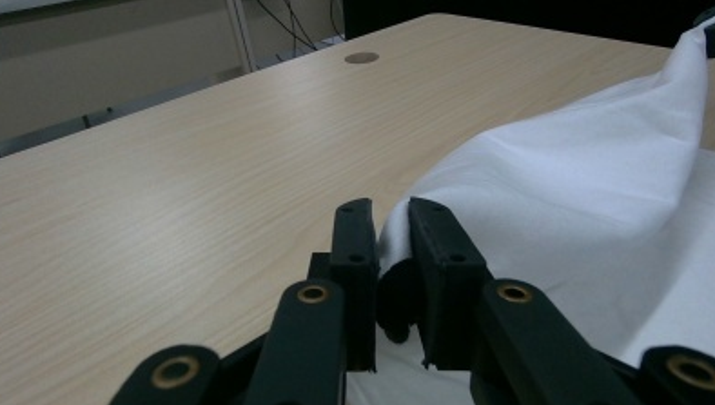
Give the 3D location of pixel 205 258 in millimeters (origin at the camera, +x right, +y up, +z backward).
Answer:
(-102, -38, -265)

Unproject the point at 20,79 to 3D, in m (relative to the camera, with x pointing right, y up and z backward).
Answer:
(-1.117, 0.410, -1.299)

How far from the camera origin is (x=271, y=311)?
226 millimetres

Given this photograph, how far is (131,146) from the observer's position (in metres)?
0.408

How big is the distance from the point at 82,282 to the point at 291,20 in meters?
1.697

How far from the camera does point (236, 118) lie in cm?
43.6

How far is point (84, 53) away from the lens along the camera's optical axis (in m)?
1.364

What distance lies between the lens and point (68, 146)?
0.422 meters

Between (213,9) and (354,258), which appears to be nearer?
(354,258)

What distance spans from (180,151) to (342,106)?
174 mm

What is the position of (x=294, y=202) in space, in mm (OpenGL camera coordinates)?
(-49, 0, -306)

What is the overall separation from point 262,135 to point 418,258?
0.337m

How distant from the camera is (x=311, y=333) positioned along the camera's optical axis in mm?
61

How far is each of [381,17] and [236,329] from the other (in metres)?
1.462

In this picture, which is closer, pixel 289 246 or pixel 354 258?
pixel 354 258

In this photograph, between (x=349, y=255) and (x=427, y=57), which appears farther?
(x=427, y=57)

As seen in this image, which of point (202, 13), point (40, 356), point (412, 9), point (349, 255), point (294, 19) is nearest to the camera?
point (349, 255)

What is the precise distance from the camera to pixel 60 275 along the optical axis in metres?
0.264

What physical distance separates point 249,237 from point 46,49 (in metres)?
1.497

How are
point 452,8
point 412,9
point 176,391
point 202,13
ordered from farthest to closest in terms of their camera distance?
point 202,13
point 412,9
point 452,8
point 176,391

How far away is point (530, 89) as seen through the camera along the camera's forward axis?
428 mm

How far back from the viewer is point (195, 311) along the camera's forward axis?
0.230 metres

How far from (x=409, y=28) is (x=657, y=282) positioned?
0.567 m
